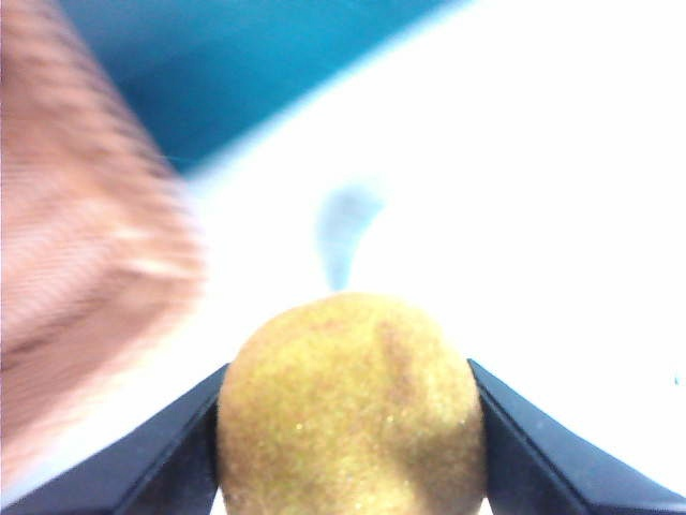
Tell me the distance from the viewpoint to the point at x=29, y=42. [mm] No need to be exact. Just the number.
188
Using depth, how far is the point at x=29, y=42 from the point at x=444, y=63? [mm] No need to be exact. Just the number.
240
Can you tell how far the point at x=30, y=354 is from the camera? [mm] No need to be exact. Just the number.
231
What is the distance between the camera and the point at x=480, y=475? [mm] No need to be exact. Just the number.
97
How far does the camera sit from the point at x=521, y=429? [mm] No need to be exact. Just the number.
87
Taking 400 millimetres as the threshold, is the point at x=341, y=106 beyond it from the camera?
No
